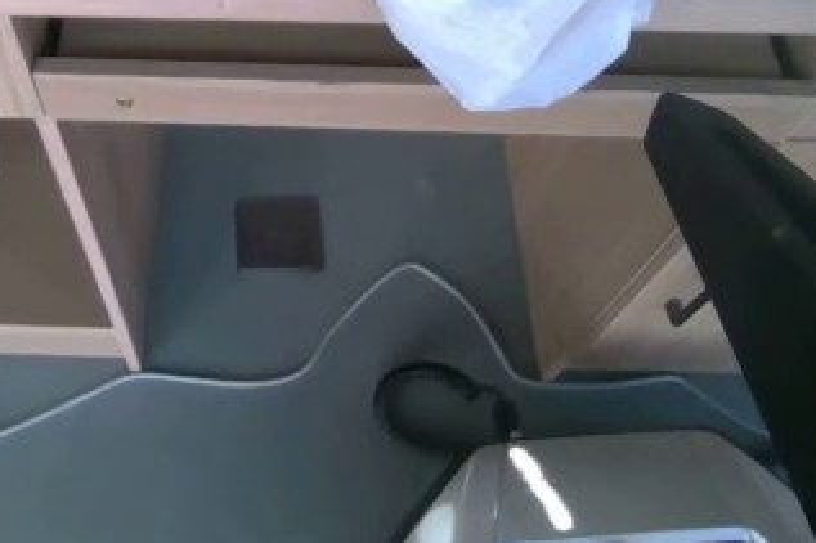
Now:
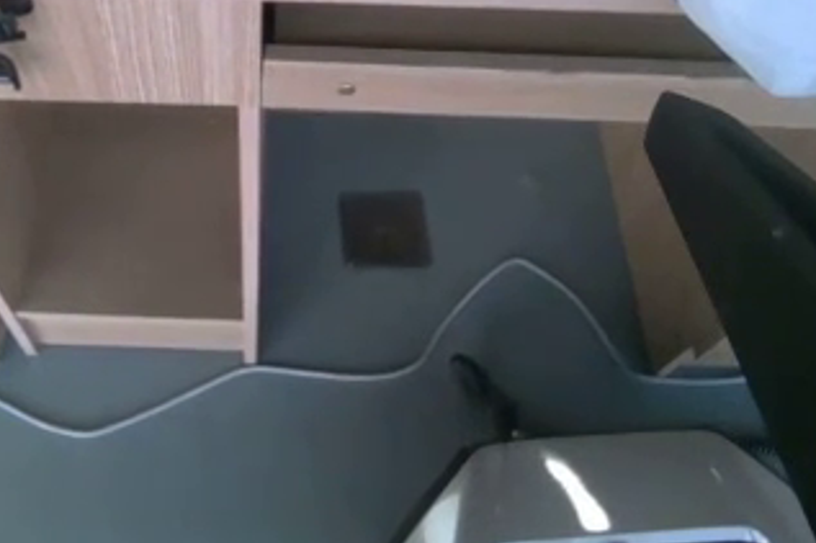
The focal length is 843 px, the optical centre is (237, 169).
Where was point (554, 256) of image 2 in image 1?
[449, 260]
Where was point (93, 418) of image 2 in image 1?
out of view
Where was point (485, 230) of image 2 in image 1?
[380, 235]
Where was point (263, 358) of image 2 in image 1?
[149, 365]
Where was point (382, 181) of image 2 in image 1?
[279, 186]
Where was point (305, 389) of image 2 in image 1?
[188, 397]
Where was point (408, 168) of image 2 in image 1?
[306, 173]
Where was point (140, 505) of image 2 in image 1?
[15, 514]
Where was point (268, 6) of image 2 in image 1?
[31, 19]
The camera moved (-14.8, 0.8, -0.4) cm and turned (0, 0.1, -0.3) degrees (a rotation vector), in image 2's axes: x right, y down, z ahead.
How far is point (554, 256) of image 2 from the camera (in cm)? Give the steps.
In image 1: (449, 260)
Lens distortion: small
With the camera's turn undone = (449, 260) rotated by (0, -0.1, 0.3) degrees = (447, 261)
Parallax in x = 447 - 554 = -107 px
Pixels from centre = 447 - 237 = 210 px
Depth = (focal length · move right - pixels from centre · move ahead) / parallax = (843 · (-14.8) - 210 · (-0.4)) / (-107) = (-12476.4 - (-84)) / (-107) = -12392.4 / (-107) = 115.8 cm
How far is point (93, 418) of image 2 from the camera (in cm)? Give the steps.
In image 1: out of view, so can't triangulate
Depth ≈ 103.4 cm
